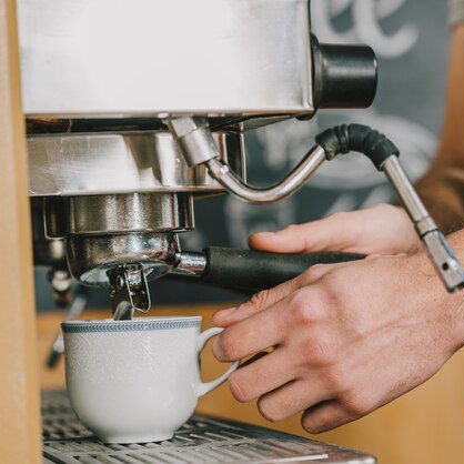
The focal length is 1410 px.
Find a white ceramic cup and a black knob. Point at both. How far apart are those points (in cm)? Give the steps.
White ceramic cup: pixel (135, 374), depth ~ 85.1 cm
Black knob: pixel (343, 76), depth ~ 80.1 cm
Difference across the image ~ 21.2 cm
Depth difference = 85.1 - 80.1 = 5.0 cm
Total distance = sqrt(difference across the image**2 + depth difference**2) = sqrt(21.2**2 + 5.0**2) = 21.8 cm
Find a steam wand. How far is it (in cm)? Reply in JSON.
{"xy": [322, 152], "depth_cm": 79.9}
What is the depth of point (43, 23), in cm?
74.5
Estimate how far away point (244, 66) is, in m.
0.767
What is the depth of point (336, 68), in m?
0.799
